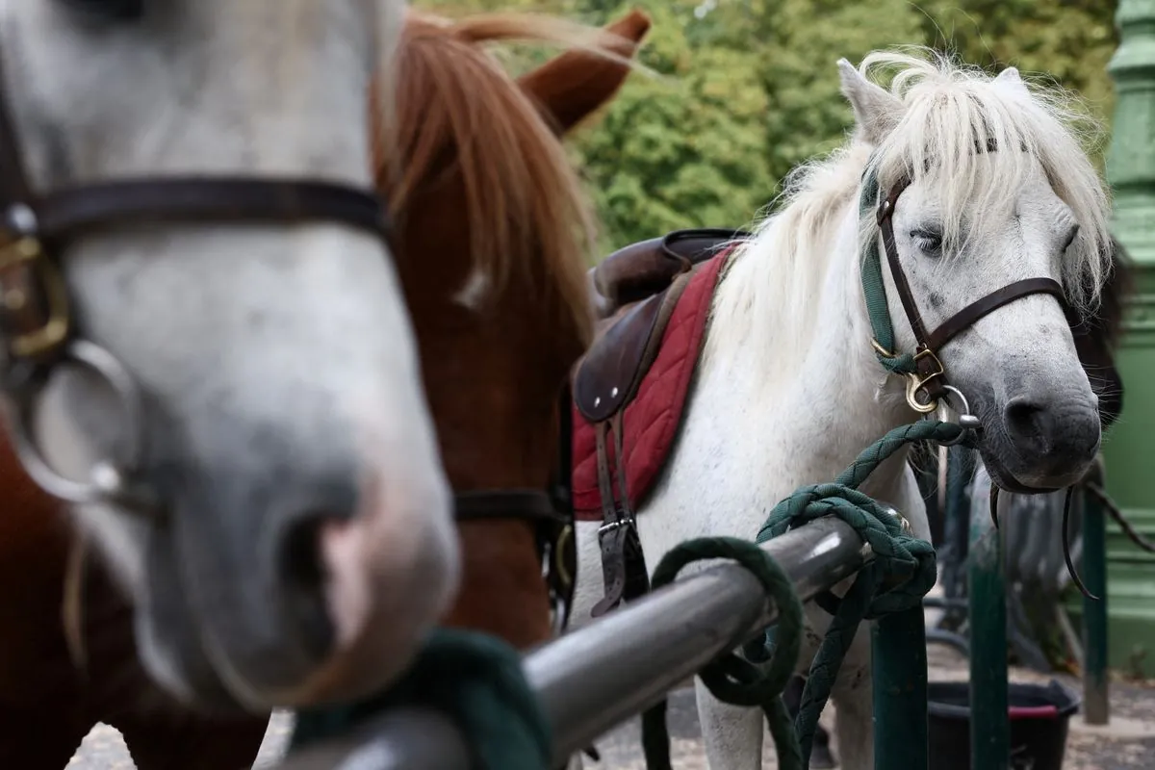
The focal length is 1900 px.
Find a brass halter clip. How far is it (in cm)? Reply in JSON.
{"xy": [916, 376], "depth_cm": 205.6}
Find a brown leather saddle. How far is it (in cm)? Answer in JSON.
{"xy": [625, 368], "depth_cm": 239.6}
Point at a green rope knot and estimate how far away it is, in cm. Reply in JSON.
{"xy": [874, 530], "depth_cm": 144.6}
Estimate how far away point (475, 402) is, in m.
1.429
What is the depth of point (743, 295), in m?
2.297
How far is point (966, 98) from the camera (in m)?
2.119
